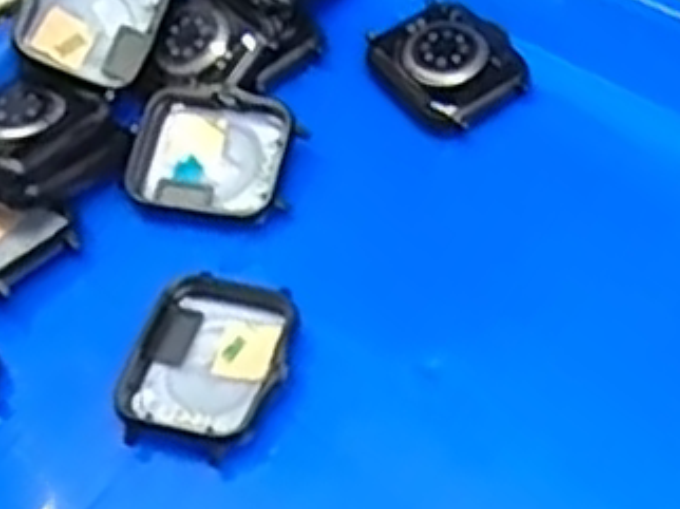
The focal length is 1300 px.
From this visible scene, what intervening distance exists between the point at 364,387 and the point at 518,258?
0.057m

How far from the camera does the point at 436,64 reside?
0.372m

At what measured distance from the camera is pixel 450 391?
12.84 inches

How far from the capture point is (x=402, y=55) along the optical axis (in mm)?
378

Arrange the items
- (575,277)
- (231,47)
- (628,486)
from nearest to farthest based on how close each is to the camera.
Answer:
(628,486) < (575,277) < (231,47)

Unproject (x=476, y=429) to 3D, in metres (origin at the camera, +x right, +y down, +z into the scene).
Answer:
(0.033, 0.043, 0.319)

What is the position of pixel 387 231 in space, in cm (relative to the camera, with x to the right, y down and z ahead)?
(1.3, -0.6, 35.7)

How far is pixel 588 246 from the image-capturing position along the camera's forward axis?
1.140 ft

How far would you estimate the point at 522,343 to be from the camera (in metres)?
0.333

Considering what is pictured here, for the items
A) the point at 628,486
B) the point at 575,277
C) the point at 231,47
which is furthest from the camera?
the point at 231,47

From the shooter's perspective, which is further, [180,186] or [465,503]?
[180,186]

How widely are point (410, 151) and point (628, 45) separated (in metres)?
0.073

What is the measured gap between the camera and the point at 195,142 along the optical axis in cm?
37.0

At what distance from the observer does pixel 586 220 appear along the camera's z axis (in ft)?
1.155

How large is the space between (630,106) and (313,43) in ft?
0.318

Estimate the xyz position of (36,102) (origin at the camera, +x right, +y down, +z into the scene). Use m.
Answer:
(-0.083, -0.042, 0.366)

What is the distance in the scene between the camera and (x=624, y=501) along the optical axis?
11.91 inches

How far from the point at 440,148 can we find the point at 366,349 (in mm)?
69

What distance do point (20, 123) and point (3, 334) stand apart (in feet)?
0.185

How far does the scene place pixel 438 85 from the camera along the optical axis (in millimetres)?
371

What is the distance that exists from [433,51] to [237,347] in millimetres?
104

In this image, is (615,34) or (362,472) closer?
(362,472)

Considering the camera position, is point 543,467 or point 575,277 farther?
point 575,277
